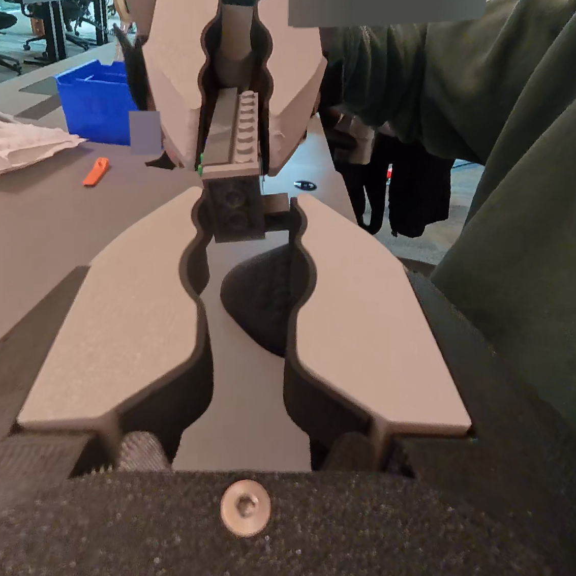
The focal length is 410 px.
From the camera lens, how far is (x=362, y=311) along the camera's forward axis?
0.281 ft

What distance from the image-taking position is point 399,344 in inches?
3.15

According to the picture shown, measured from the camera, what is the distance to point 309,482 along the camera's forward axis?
0.056 meters

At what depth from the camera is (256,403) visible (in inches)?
12.36

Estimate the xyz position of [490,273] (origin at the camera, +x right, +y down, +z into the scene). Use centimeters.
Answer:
(13.2, -1.3, 28.6)

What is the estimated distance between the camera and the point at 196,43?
0.147m

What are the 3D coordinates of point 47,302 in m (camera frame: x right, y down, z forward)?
(-0.049, 0.002, 0.080)

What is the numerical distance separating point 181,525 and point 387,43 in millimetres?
407

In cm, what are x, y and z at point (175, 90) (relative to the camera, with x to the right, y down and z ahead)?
(-4.2, -7.4, 13.9)

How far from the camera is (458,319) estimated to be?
0.087 metres

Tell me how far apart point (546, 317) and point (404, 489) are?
9.04 inches

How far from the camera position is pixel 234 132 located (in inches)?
5.18

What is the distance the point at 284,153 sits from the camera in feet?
0.485

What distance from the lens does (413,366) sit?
77mm
